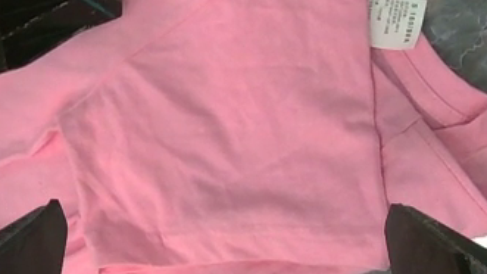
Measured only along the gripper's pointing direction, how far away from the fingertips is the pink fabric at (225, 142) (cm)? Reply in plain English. For the fingertips to be even with the pink fabric, the arm must advance 13.9cm.
